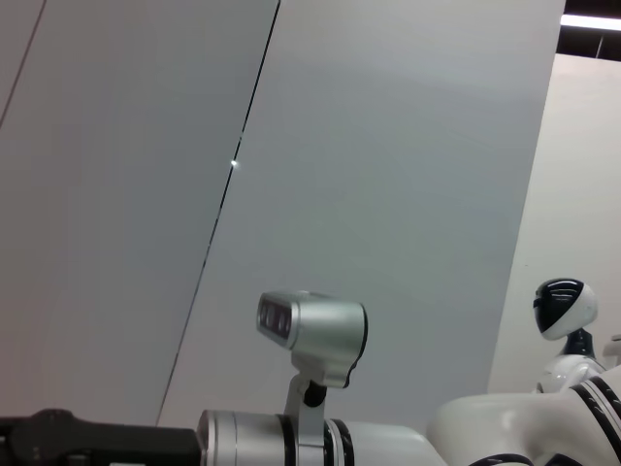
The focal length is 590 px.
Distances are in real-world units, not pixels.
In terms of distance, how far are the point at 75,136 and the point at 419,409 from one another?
50.6cm

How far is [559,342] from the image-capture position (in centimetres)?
246.0

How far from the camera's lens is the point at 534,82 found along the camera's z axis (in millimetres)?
796

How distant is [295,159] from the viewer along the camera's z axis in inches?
33.09

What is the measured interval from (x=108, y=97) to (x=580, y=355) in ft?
5.645

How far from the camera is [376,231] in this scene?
2.613 feet

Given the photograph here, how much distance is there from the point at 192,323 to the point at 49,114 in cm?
39.2

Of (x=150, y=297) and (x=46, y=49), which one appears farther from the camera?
(x=150, y=297)

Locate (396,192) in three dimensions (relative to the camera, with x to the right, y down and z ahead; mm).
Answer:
(126, -59, 802)

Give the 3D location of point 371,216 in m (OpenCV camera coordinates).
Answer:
(0.092, -0.027, 0.802)

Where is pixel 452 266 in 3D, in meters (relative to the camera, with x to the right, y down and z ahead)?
(0.193, 0.040, 0.768)

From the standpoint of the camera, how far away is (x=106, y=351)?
0.656 meters

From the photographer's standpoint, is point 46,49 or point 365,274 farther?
point 365,274

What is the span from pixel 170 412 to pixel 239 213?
0.937 feet

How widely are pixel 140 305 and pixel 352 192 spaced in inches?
12.49

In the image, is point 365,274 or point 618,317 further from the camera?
point 618,317

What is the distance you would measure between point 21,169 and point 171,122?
0.230m

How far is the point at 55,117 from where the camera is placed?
509 millimetres

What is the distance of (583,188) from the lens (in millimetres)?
2696

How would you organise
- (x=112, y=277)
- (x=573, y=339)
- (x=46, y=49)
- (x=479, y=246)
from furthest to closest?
1. (x=573, y=339)
2. (x=479, y=246)
3. (x=112, y=277)
4. (x=46, y=49)

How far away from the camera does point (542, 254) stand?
8.744 ft

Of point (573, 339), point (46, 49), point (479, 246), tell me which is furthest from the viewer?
point (573, 339)

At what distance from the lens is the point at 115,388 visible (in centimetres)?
69.3
